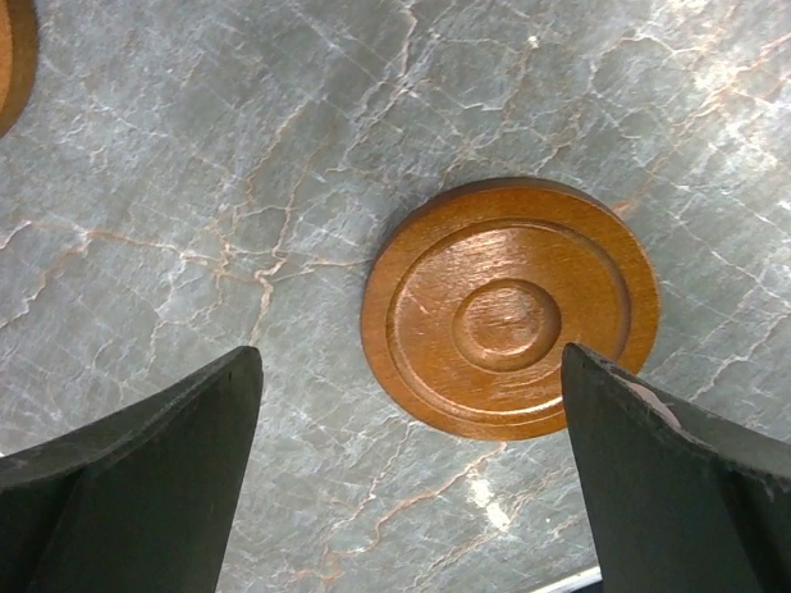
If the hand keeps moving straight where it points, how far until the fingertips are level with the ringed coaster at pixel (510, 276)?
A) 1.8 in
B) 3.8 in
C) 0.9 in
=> A
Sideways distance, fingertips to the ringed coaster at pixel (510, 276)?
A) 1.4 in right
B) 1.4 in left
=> A
